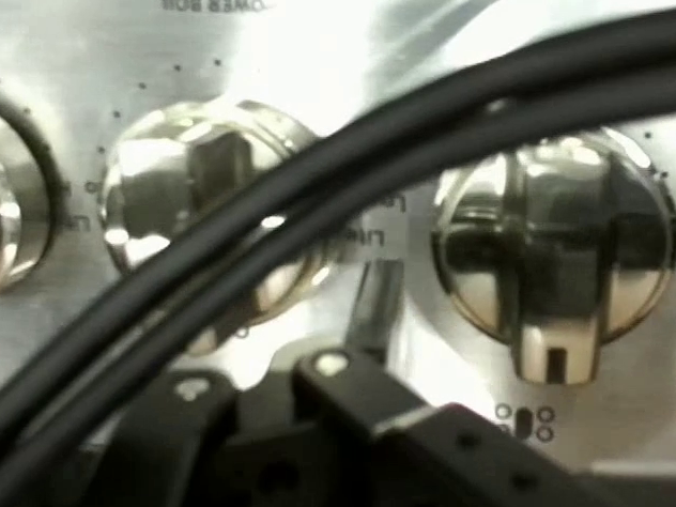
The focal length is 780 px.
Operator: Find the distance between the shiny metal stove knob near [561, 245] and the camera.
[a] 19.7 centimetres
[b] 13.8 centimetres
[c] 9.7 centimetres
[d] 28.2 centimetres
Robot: [b] 13.8 centimetres
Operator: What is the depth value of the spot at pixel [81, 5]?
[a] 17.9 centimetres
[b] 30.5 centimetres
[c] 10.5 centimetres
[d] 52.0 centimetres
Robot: [a] 17.9 centimetres
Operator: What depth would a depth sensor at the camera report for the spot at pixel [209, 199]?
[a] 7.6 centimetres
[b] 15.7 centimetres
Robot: [b] 15.7 centimetres
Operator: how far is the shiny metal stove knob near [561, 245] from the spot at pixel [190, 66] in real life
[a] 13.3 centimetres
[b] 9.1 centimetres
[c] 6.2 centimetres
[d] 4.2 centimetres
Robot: [b] 9.1 centimetres
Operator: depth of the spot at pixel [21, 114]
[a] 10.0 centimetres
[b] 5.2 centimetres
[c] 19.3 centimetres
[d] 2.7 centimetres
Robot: [c] 19.3 centimetres
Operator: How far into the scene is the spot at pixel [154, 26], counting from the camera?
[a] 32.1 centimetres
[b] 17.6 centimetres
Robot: [b] 17.6 centimetres
